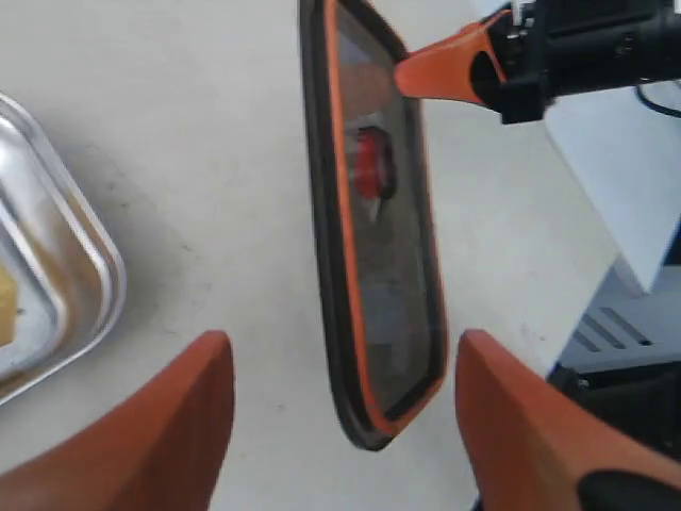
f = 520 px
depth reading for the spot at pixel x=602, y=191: 87.2 cm
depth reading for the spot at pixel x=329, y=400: 38.1 cm
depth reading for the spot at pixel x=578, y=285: 68.9 cm
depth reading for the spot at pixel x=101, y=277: 27.0 cm
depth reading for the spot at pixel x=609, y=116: 104.7 cm
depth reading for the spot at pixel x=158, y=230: 35.1 cm
